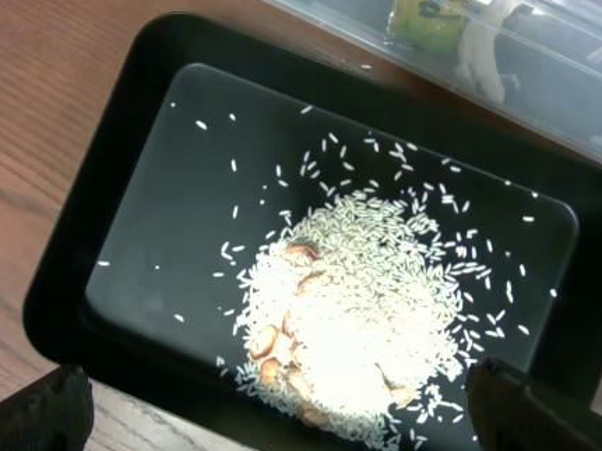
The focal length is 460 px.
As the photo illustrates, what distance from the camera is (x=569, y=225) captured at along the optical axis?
0.26 meters

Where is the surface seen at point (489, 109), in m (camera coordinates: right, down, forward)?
(0.106, -0.066, 0.262)

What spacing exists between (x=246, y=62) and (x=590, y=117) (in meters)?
0.18

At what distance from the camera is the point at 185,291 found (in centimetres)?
25.5

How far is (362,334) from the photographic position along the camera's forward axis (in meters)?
0.25

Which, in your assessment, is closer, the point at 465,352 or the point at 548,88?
the point at 548,88

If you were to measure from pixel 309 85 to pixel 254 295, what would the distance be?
0.12 m

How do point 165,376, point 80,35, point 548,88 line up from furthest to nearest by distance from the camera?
point 80,35 > point 165,376 > point 548,88

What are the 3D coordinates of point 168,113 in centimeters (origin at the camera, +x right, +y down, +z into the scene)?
(-7.8, -6.5, 26.1)

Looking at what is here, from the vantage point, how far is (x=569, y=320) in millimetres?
251

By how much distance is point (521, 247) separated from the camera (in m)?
0.26

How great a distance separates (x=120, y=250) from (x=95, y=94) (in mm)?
96

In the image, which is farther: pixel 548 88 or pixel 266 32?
pixel 266 32

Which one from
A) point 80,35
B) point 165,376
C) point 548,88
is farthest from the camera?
point 80,35

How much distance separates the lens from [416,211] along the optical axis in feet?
0.85

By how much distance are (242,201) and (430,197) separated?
10.7cm

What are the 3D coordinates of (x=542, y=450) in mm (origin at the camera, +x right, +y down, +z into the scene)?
(36, 33, 68)

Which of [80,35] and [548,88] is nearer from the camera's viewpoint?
[548,88]

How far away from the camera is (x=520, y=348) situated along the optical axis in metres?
0.26

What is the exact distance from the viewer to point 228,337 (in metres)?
0.25

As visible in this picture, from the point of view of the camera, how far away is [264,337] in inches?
9.89

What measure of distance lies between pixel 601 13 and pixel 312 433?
0.23 metres

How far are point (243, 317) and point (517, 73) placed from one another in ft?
0.62
